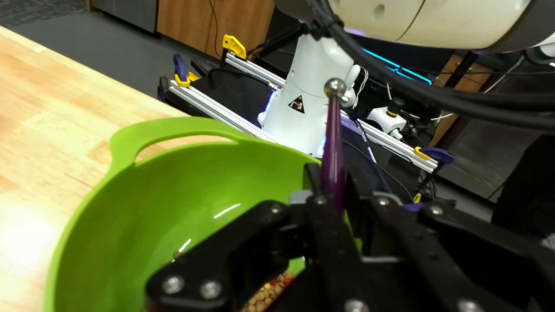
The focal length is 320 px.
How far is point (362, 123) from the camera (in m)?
0.817
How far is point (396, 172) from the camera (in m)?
0.765
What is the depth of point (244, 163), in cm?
24.4
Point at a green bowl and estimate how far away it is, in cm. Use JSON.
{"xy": [186, 190], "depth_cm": 22.9}
